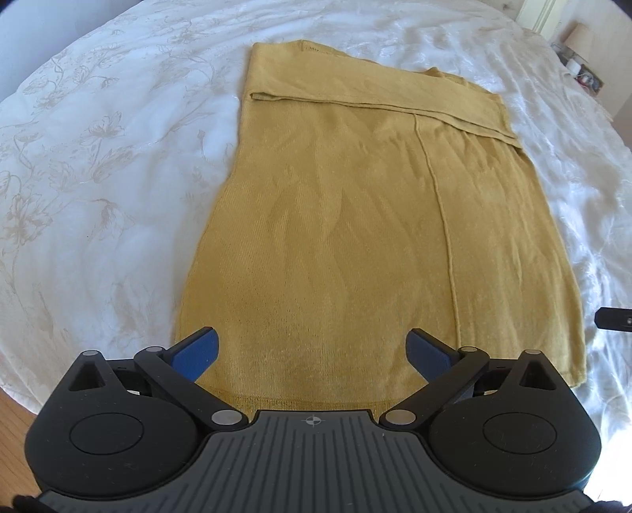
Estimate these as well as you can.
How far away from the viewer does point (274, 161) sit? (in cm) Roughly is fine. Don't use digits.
twenty-seven centimetres
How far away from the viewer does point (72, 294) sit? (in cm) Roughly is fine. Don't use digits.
eighteen centimetres
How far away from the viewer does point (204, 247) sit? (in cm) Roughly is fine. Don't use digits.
twenty-one centimetres
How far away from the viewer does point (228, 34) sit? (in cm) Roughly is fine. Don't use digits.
thirty-nine centimetres
